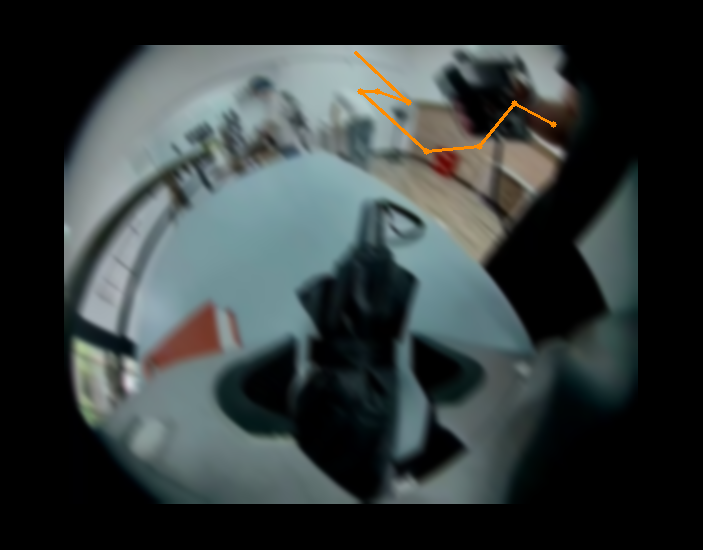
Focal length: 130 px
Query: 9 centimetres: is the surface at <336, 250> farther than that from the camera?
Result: yes
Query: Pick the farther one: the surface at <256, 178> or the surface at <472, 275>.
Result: the surface at <256, 178>
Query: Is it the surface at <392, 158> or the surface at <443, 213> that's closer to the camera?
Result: the surface at <443, 213>
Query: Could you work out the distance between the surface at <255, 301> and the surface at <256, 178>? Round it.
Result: 54 centimetres
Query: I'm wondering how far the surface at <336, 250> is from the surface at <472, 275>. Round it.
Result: 23 centimetres
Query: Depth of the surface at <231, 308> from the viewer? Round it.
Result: 15 centimetres
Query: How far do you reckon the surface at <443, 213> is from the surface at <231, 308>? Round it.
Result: 208 centimetres
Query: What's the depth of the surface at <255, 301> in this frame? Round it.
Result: 16 centimetres
